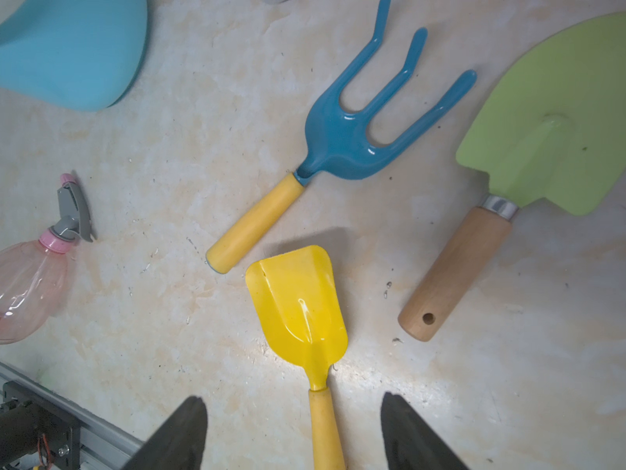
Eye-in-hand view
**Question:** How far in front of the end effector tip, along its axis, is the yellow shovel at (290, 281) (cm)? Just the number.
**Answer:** 10.5

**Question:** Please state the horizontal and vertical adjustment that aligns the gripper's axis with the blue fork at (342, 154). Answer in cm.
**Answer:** 3.3 to the right, 6.0 up

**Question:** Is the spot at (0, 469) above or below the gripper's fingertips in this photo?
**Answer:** Below

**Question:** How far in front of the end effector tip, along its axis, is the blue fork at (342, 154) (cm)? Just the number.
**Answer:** 13.3

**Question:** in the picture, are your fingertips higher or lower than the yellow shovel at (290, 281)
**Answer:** Lower

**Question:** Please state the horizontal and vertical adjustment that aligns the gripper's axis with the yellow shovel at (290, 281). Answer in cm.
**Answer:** 0.4 to the left, 2.2 down

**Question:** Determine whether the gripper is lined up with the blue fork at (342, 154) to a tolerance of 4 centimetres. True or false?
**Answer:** False

